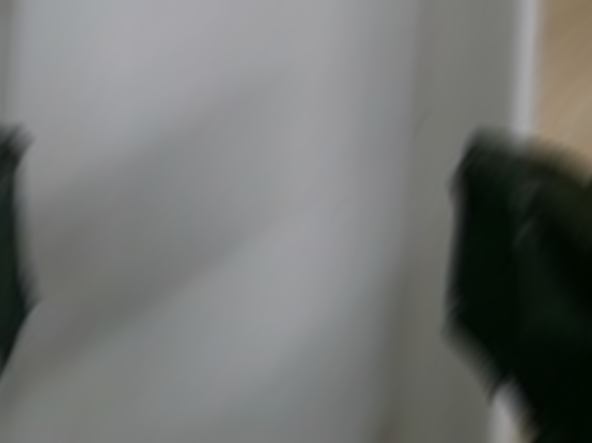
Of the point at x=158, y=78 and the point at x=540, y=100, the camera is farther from the point at x=540, y=100.
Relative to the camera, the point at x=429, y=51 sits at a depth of 158 mm.
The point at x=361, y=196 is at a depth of 159 mm.
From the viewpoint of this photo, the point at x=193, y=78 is 145 mm away.
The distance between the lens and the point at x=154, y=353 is 148 mm.
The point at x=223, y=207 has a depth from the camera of 150 mm.
